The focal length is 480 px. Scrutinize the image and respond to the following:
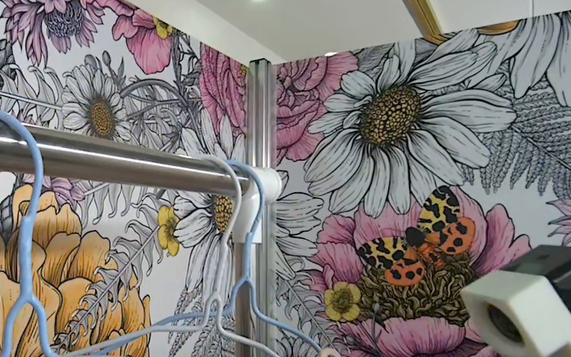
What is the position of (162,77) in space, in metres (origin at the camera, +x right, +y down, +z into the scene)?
(-0.174, -0.135, 0.674)

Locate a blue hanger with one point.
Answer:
(26, 254)

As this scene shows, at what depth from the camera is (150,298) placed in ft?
2.044

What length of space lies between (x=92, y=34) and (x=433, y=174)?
1.772 feet

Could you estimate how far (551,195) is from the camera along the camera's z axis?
78.1 centimetres

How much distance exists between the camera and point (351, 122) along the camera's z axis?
2.888 feet

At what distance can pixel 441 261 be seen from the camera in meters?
0.816

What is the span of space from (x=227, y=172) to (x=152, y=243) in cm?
32.4

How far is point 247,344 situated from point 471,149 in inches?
17.50

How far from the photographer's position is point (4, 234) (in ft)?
1.334

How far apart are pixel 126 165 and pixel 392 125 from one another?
0.648m

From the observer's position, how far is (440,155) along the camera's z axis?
830 millimetres

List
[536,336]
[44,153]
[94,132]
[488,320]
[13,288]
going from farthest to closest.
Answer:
[94,132] > [13,288] > [488,320] > [536,336] > [44,153]

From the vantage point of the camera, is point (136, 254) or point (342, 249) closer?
point (136, 254)

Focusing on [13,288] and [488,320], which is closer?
[488,320]

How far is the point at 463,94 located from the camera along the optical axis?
2.716 feet

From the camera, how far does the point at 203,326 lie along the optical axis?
720mm

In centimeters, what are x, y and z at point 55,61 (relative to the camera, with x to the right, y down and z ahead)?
(-24.8, -12.3, 48.4)
